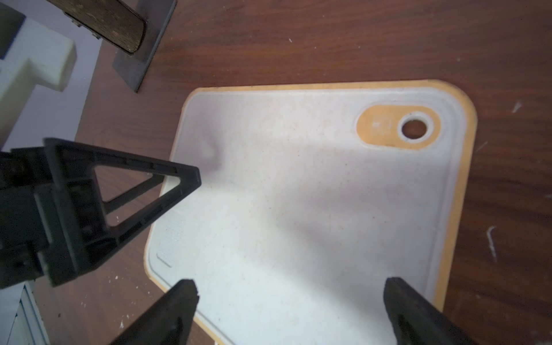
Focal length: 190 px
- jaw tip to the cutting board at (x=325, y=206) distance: 5 centimetres
